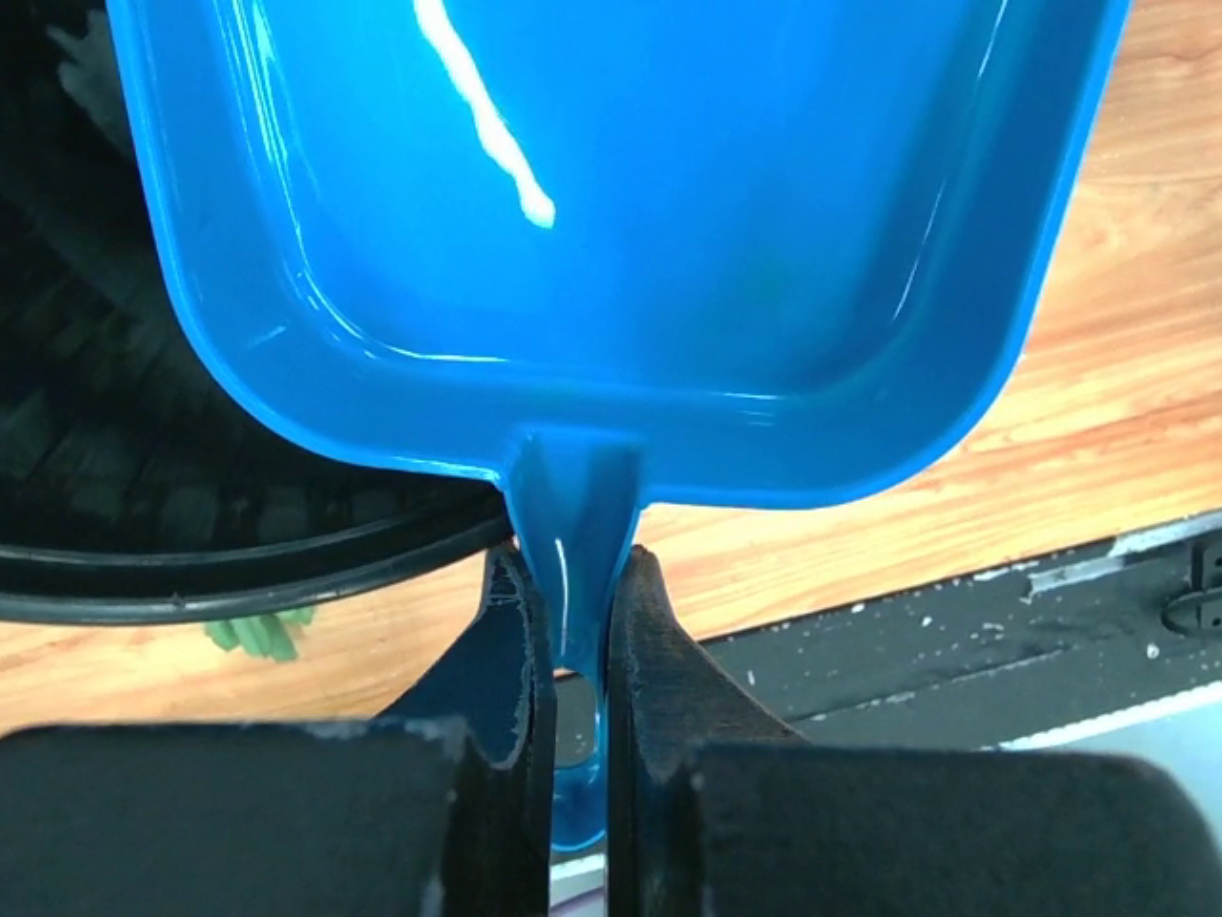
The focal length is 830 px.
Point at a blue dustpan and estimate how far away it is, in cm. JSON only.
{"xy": [604, 249], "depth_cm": 12.5}
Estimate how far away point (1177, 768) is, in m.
0.529
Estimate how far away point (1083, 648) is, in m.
0.488
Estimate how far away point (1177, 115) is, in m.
0.408
